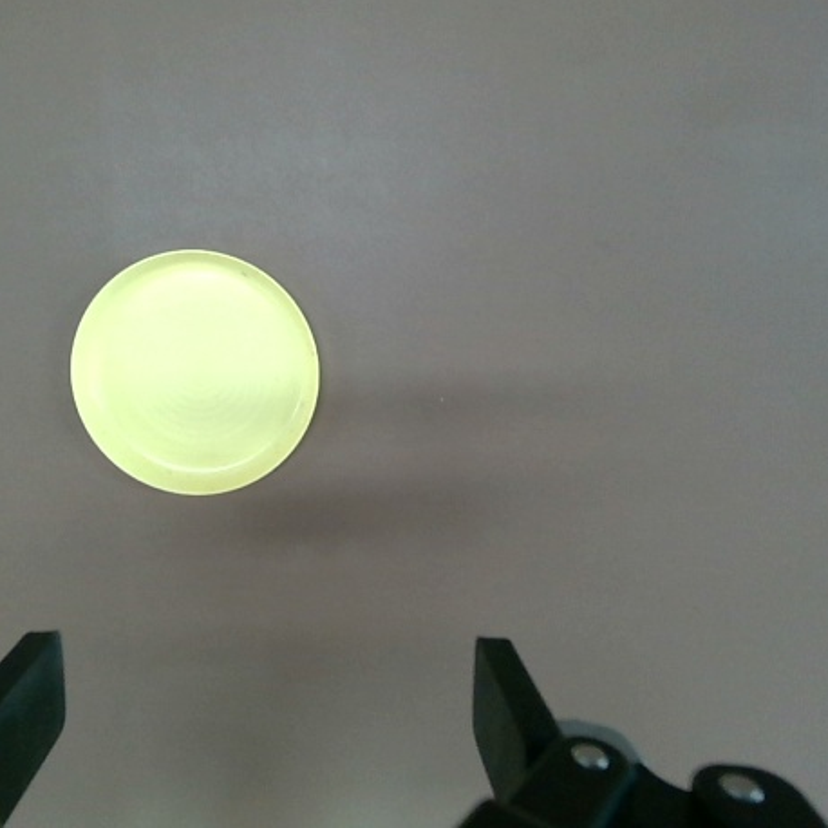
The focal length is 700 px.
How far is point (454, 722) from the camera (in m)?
0.593
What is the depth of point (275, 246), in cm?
52.5
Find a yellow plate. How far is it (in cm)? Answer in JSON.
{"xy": [194, 349], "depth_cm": 53.5}
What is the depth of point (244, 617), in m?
0.574
